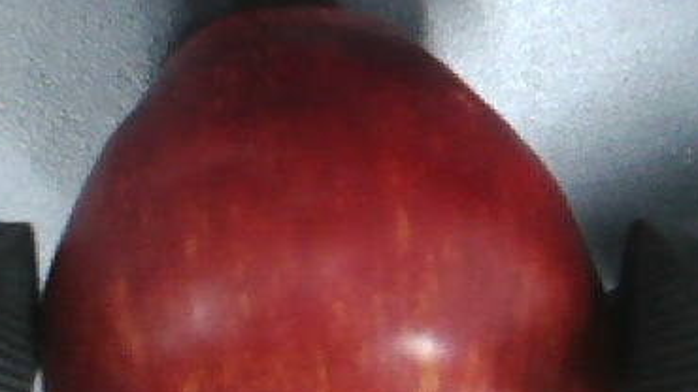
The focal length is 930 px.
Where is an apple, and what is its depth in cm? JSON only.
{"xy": [325, 308], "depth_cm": 8.8}
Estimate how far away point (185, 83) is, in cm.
11.5
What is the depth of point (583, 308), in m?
0.101
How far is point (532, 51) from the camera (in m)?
0.163
